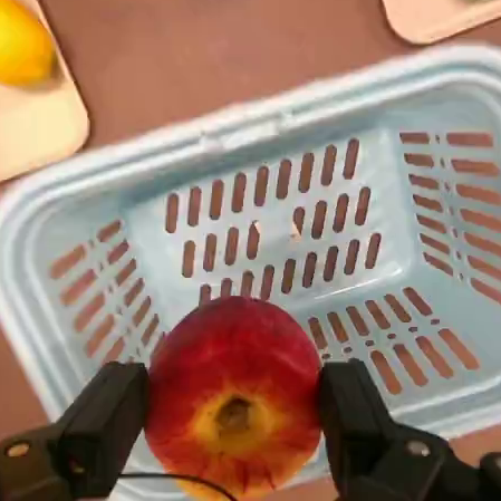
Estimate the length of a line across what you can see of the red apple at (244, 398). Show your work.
Actual size ≈ 5.1 cm
Edges: (148, 398), (315, 398)
Apparent size = 315 − 148 = 167 px
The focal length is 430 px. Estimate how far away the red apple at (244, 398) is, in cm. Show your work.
Distance from the camera = focal length × actual size / apparent size = 430 × 5.1 / 167 = 13.1 cm
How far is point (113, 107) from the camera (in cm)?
38.0
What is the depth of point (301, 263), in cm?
42.7
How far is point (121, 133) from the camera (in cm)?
38.6
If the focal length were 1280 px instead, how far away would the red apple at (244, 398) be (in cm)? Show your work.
Distance from the camera = focal length × actual size / apparent size = 1280 × 5.1 / 167 = 39.1 cm
